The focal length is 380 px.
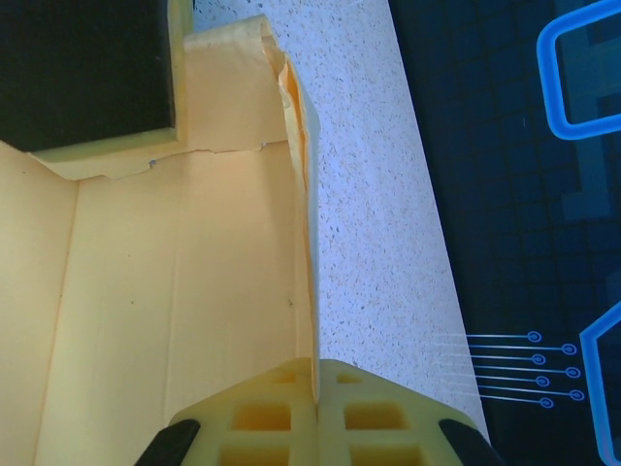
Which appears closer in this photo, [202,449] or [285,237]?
[202,449]

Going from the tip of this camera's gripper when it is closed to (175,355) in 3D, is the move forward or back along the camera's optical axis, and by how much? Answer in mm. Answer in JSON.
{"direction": "forward", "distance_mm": 29}

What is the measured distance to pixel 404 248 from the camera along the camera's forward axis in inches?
16.15

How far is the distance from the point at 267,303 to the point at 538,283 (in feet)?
1.66

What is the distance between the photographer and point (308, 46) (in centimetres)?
30.3

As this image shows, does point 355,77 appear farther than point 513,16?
No

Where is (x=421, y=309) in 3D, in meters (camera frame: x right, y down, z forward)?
(0.124, 0.082, 0.431)

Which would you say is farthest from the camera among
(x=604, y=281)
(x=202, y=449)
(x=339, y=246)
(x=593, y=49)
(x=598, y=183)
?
(x=604, y=281)

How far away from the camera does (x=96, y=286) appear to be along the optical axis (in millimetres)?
130

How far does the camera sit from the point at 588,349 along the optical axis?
50.2 cm

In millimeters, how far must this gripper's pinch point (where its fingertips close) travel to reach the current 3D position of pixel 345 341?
212

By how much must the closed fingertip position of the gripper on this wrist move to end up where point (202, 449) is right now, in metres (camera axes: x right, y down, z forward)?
(-0.018, -0.003, -0.037)

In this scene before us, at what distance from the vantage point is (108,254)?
0.13 m

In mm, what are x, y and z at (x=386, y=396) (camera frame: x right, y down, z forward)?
(14, 30, 71)

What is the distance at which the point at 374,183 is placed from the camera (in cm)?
37.1

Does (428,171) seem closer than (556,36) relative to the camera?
No

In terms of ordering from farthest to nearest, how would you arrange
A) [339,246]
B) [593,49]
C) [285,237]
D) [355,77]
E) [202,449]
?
[593,49] → [355,77] → [339,246] → [285,237] → [202,449]

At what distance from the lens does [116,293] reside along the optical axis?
0.13 m

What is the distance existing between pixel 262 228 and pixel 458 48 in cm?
45.2

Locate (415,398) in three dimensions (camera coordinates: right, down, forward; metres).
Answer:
(0.019, 0.030, 0.070)

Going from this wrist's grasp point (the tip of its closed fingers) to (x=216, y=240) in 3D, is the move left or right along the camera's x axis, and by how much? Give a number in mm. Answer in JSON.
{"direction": "left", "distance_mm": 33}

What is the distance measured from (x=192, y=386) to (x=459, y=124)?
478 mm

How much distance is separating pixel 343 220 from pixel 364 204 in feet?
0.14

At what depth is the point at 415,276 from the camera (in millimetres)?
429

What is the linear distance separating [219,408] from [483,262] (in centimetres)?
53.6

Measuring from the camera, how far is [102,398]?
4.84 inches

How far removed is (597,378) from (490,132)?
36.1 cm
